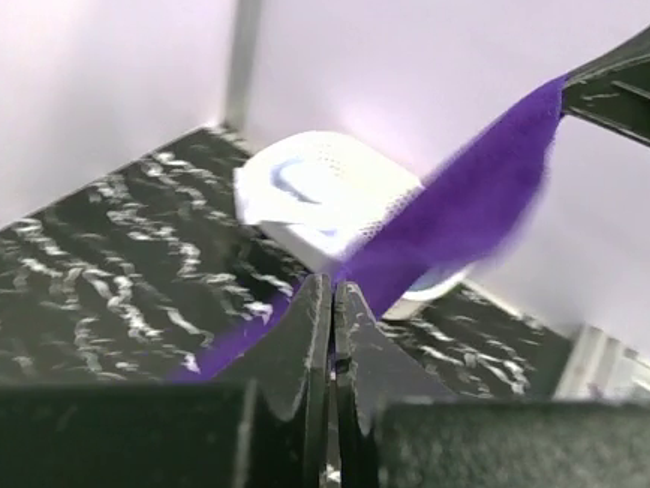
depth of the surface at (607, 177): 31 inches.
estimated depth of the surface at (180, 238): 34 inches.
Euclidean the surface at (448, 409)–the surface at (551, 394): 34 inches.
